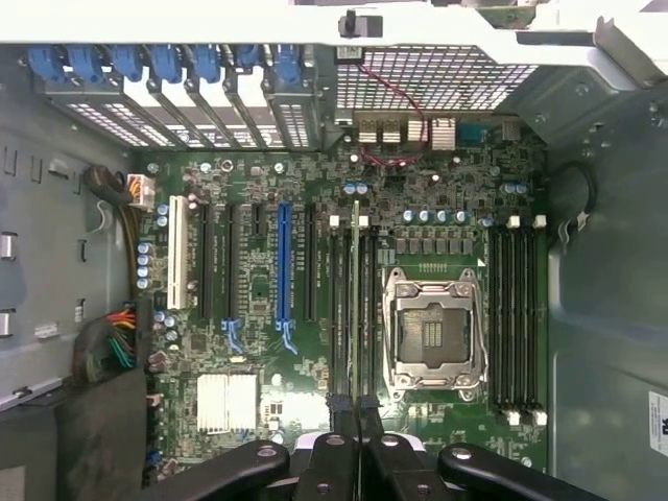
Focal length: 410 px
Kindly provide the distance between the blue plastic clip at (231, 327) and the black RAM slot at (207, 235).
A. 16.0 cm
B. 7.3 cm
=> B
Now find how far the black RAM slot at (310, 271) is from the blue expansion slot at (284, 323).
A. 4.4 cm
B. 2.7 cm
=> A
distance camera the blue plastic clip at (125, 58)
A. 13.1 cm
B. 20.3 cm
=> B
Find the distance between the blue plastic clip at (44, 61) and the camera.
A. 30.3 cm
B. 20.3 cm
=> B
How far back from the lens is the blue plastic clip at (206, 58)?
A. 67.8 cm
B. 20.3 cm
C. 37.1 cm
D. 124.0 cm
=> B
